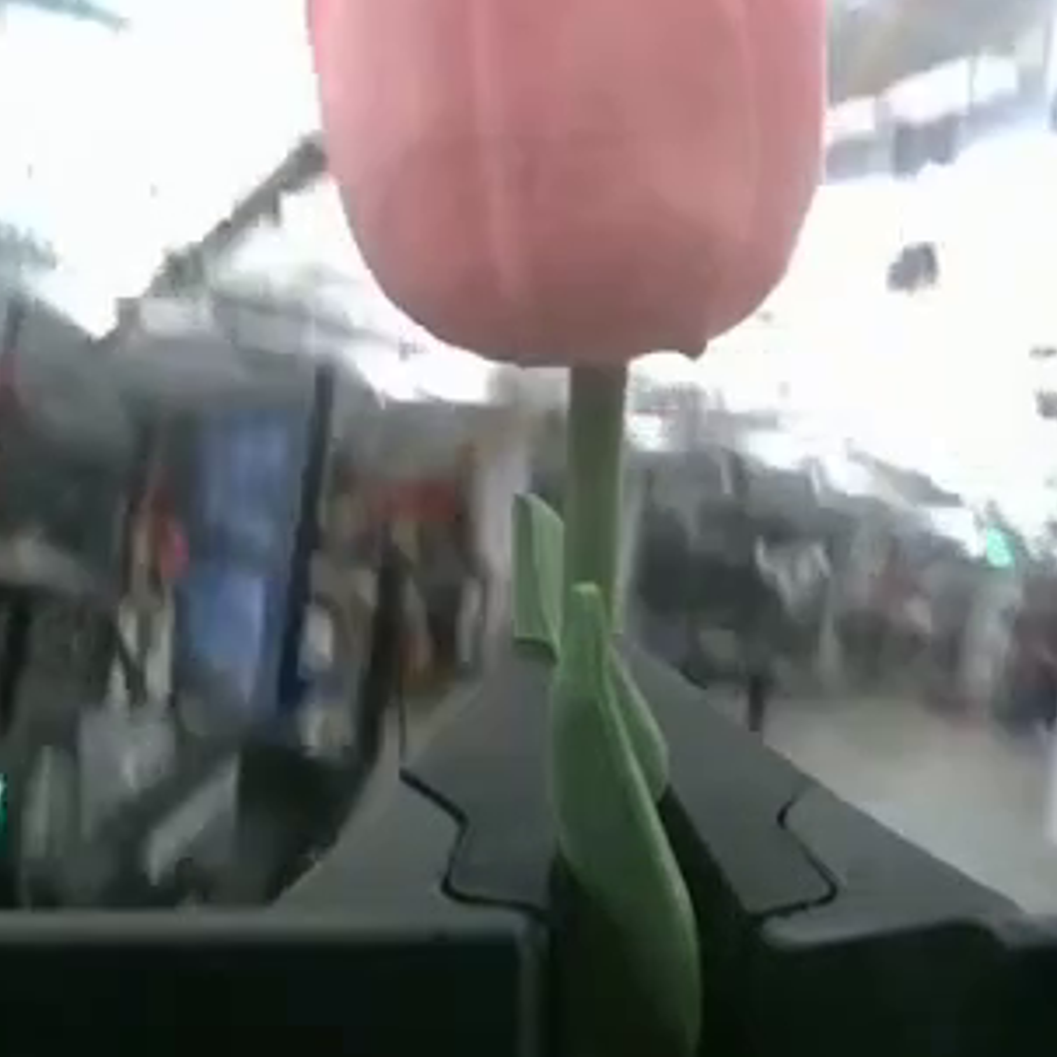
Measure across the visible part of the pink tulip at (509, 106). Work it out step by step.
True span ~ 3.7 cm
Opposite edges: (323, 106), (824, 106)
Span in pixels = 824 - 323 = 501 px
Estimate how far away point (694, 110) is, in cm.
7.8
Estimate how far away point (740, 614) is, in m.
4.98
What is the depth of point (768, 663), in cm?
493.5
